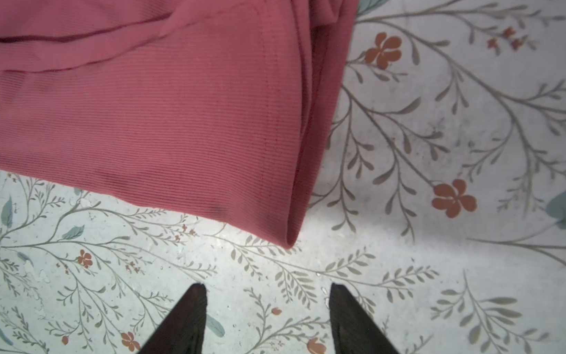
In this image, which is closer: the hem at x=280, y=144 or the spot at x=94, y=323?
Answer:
the hem at x=280, y=144
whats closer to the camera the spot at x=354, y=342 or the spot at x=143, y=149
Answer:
the spot at x=354, y=342
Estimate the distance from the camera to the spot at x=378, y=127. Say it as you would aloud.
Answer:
twelve centimetres
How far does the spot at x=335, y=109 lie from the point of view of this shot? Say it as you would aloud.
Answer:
twelve centimetres
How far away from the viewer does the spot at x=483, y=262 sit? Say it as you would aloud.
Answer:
twelve centimetres
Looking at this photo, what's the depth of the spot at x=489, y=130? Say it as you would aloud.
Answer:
eleven centimetres
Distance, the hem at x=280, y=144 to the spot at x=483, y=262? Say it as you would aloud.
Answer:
twelve centimetres
